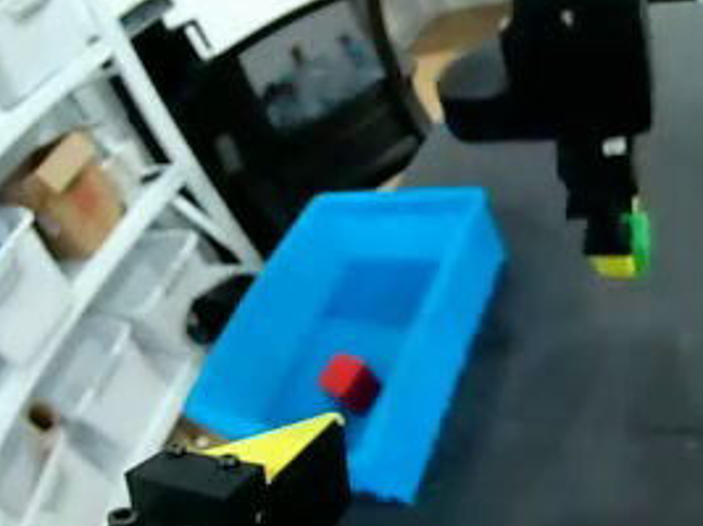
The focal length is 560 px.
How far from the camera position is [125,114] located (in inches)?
67.94

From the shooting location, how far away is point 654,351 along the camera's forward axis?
31.4cm

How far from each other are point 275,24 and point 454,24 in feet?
7.505

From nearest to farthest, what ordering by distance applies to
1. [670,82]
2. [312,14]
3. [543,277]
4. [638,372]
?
[638,372]
[543,277]
[670,82]
[312,14]

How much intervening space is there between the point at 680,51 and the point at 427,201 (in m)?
0.412

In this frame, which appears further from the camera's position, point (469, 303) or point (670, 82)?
point (670, 82)

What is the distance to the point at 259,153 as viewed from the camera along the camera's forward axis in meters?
1.272

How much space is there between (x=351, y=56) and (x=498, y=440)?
1.033m

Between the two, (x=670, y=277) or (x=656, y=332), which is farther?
(x=670, y=277)

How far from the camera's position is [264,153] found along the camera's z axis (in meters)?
1.274

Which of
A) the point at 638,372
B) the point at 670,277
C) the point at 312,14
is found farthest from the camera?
the point at 312,14

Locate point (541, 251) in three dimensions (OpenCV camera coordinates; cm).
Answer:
(15.1, -0.9, 42.7)

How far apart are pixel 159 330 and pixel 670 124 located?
1348 mm

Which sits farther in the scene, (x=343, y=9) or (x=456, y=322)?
(x=343, y=9)

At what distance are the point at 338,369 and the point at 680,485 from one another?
0.778 ft

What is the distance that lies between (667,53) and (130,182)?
1387 mm

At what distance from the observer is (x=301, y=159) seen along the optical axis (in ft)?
4.277

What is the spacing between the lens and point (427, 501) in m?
0.323

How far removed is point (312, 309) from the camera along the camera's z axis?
0.487 metres

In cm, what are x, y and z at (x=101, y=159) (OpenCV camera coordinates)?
(-84.3, -30.4, 167.2)

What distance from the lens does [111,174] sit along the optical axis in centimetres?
143.1

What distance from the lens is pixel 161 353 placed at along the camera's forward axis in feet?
4.916

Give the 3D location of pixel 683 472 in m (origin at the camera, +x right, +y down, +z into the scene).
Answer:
(0.172, 0.121, 0.251)
